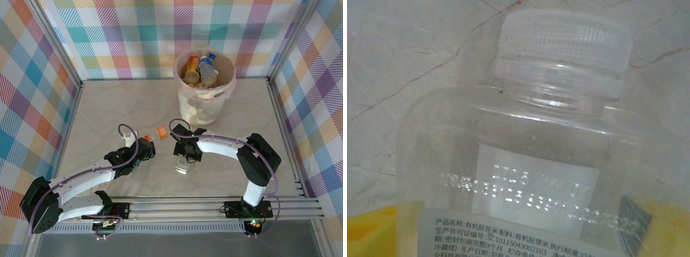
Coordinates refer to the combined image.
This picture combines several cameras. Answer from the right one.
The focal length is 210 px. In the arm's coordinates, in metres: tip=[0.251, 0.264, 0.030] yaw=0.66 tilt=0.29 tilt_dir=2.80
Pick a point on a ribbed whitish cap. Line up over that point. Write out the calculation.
Ribbed whitish cap: at (564, 35)
Where the gripper would land: (519, 208)
Error right in the image ≈ 0.017 m
Error up in the image ≈ 0.073 m
Image right, in the arm's axes = (cos(yaw), sin(yaw)) = (cos(0.66), sin(0.66)) = (0.790, 0.613)
Image up, in the arm's axes = (-sin(yaw), cos(yaw)) = (-0.613, 0.790)
Move = error right · image right + error up · image up = 0.017 · (0.790, 0.613) + 0.073 · (-0.613, 0.790) = (-0.031, 0.068) m
Goal = tip + move = (0.251, 0.264) + (-0.031, 0.068) = (0.220, 0.332) m
Length of the move = √((-0.031)² + 0.068²) = 0.075 m
Lined up to begin with (within 0.02 m)? 0.075 ≥ 0.02, so no
